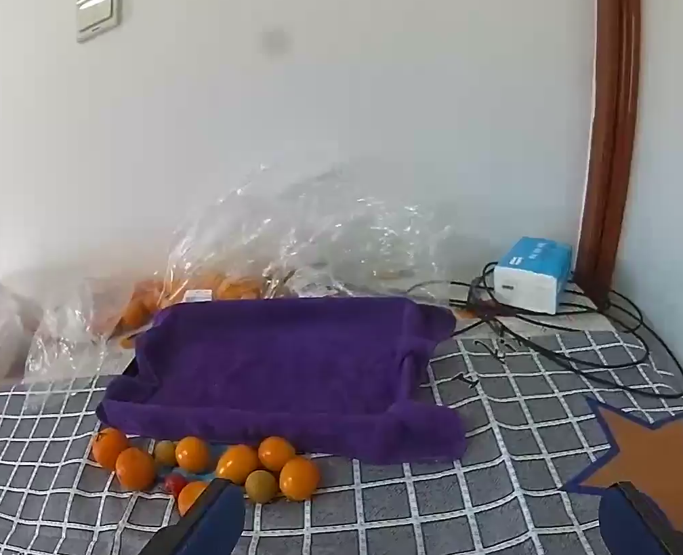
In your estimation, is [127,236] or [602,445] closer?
[602,445]

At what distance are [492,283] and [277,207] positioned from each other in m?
0.339

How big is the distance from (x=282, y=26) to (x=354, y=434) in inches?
22.07

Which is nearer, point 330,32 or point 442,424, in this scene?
point 442,424

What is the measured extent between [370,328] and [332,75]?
1.227 feet

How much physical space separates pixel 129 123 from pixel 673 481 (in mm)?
845

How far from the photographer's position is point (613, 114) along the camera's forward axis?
519 mm

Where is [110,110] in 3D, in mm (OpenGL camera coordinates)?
(-394, 293, -583)

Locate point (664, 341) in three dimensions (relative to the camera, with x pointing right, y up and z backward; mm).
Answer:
(456, -71, -460)

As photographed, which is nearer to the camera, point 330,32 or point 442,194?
point 330,32

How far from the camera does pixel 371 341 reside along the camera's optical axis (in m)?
0.480

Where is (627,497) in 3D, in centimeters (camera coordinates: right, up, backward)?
(6.7, -5.0, -7.1)

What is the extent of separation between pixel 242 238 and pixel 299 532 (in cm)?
44.2

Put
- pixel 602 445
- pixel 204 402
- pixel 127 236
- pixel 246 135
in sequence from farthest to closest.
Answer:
pixel 127 236
pixel 246 135
pixel 204 402
pixel 602 445

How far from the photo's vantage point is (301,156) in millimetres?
617

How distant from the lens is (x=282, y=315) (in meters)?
0.531

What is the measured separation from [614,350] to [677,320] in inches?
5.04

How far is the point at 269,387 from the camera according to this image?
42.9cm

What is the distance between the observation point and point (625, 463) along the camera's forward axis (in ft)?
0.892

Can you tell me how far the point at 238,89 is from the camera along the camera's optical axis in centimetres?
57.9

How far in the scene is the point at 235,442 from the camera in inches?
14.20

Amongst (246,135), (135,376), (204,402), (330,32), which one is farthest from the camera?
(246,135)

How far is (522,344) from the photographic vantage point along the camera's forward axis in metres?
0.455
